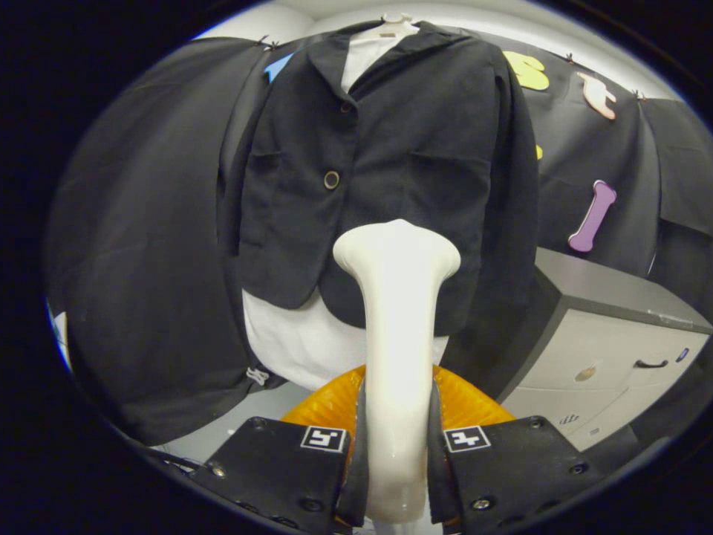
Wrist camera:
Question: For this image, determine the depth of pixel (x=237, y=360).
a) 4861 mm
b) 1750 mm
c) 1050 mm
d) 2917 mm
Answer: c)

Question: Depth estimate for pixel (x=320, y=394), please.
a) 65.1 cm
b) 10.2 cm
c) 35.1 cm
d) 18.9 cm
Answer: b)

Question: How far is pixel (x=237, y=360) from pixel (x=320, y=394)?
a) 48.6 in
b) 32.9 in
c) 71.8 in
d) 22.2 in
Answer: a)

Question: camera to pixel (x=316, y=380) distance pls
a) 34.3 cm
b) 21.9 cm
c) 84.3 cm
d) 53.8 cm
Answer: a)

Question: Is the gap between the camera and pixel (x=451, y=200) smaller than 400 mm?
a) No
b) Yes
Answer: b)

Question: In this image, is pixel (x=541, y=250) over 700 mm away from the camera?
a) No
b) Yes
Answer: a)

